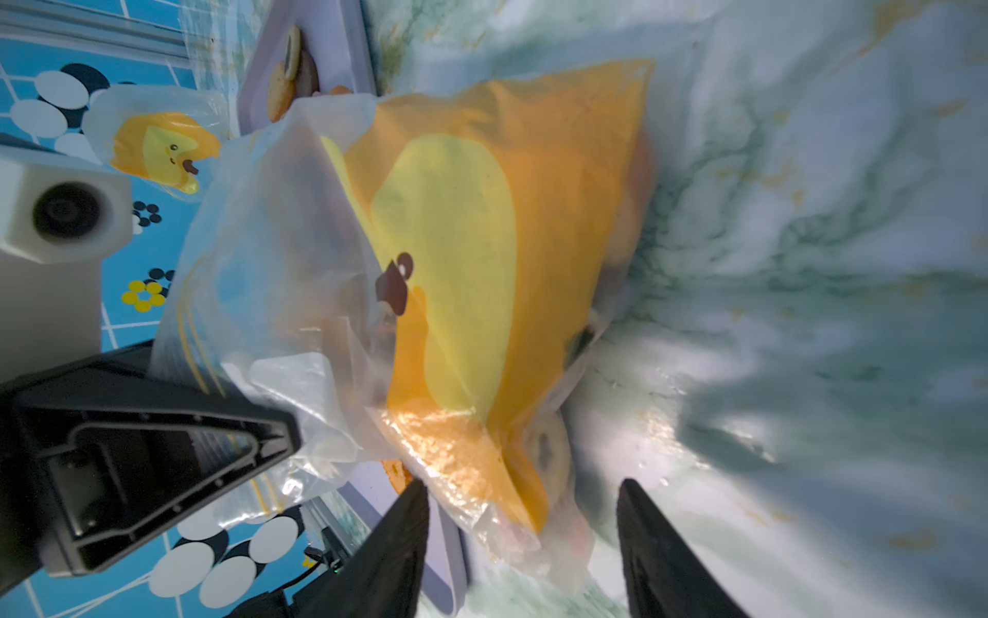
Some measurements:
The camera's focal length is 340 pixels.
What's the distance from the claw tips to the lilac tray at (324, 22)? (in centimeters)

24.8cm.

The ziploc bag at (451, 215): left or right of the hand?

Left.

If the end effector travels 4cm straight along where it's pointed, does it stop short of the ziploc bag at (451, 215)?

No.

